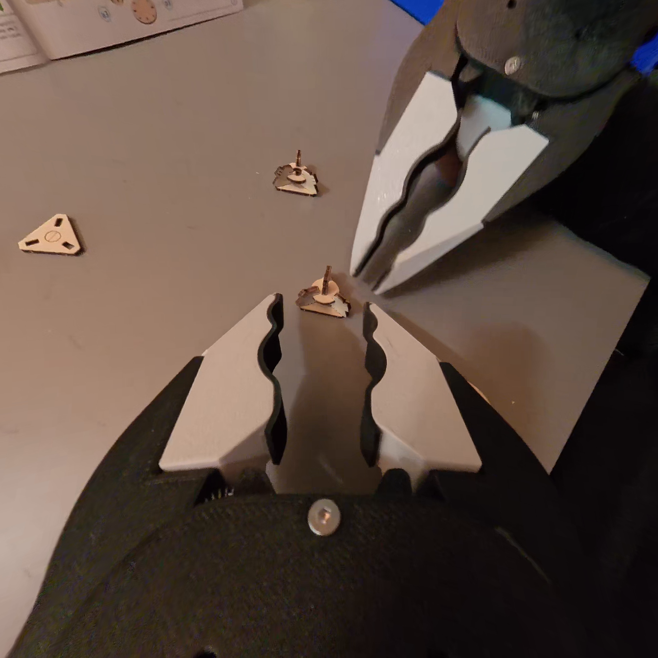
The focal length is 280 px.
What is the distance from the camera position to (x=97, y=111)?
0.649 feet

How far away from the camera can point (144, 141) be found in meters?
0.196

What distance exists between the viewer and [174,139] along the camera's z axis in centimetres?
20.1

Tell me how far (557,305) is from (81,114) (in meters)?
0.371

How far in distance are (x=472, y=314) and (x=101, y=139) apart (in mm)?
283

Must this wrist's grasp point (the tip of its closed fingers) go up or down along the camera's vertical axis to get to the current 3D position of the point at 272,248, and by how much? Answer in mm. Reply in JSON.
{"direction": "up", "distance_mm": 39}

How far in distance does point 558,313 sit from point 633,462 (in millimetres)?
100

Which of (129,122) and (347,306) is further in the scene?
(129,122)

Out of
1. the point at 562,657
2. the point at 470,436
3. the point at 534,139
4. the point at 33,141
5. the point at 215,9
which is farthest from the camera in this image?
the point at 215,9

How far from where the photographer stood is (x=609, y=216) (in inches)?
8.41

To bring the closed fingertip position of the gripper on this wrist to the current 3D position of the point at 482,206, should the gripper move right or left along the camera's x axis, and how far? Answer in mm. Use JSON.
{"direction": "right", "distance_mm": 75}

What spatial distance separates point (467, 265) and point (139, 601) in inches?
9.05

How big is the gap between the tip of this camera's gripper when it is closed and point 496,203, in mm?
94

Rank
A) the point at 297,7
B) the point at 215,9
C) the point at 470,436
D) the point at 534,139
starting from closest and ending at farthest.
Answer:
the point at 470,436 → the point at 534,139 → the point at 215,9 → the point at 297,7

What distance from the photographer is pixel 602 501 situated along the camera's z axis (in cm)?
15.3

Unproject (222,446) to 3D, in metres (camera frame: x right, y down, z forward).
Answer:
(-0.026, 0.028, 0.066)

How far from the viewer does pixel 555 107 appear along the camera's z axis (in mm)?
120

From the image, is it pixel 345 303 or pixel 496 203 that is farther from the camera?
pixel 345 303

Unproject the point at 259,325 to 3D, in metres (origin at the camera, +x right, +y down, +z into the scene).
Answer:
(-0.027, -0.001, 0.109)

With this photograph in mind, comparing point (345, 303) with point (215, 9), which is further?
point (215, 9)

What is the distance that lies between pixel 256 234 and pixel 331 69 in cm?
20.4

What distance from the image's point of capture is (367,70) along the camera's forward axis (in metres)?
0.271

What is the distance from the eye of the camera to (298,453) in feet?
0.471

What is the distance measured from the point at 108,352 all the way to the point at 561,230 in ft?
1.124

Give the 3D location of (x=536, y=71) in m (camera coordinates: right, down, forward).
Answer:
(0.088, -0.109, 0.117)

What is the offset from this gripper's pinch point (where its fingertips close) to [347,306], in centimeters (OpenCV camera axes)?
(1.1, 0.0, 1.6)

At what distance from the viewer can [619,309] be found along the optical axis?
216mm
